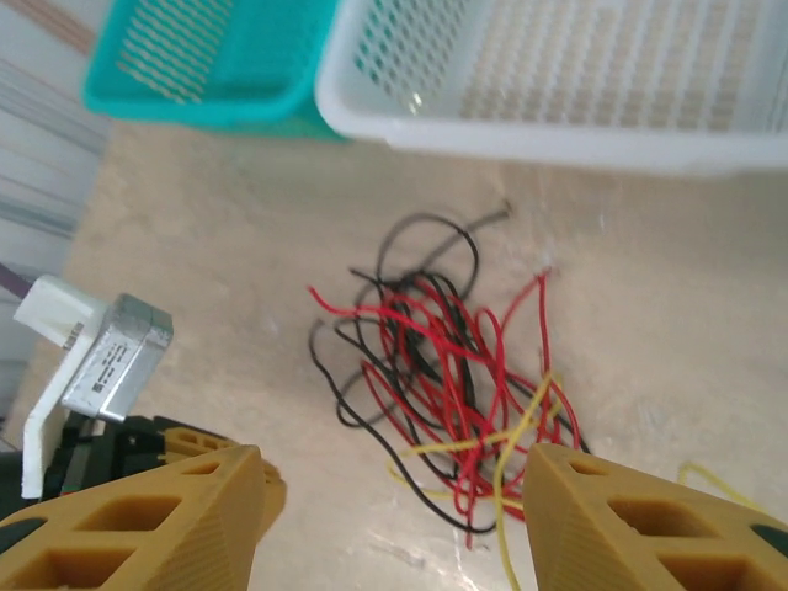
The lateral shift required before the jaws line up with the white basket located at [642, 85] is 15 centimeters right.
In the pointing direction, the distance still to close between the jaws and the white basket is 26 centimeters.
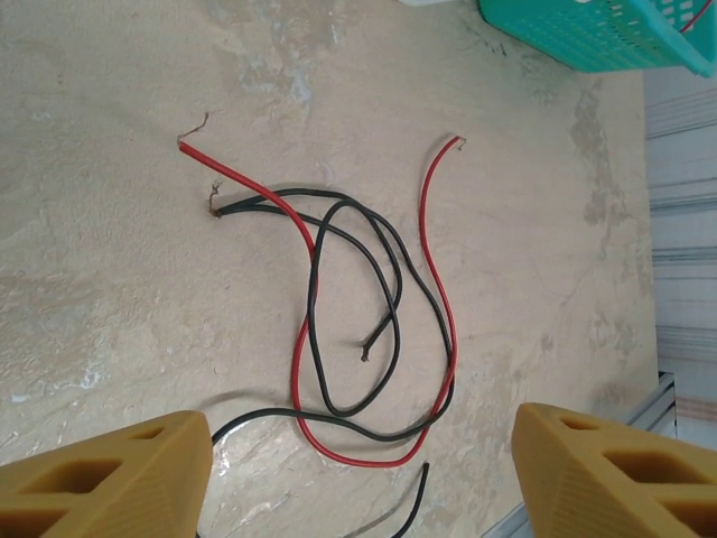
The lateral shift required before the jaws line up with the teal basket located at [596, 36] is 18 centimeters right.
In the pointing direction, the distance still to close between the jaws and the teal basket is 30 centimeters.
